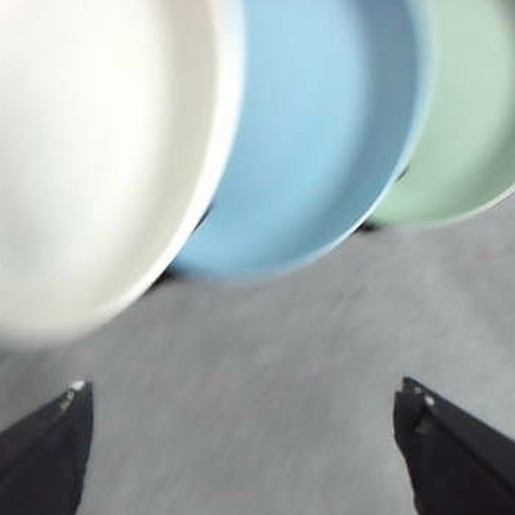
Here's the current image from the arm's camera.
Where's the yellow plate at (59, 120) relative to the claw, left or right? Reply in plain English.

To center on the yellow plate at (59, 120), the arm must translate left.

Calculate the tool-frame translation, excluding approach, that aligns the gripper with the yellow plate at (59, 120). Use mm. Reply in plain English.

Aligning the claw with the yellow plate at (59, 120) in the gripper frame takes 89 millimeters to the left and 27 millimeters up.

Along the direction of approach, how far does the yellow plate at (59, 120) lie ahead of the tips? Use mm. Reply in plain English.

The approach-axis offset between the TCP and the yellow plate at (59, 120) is 205 millimeters.

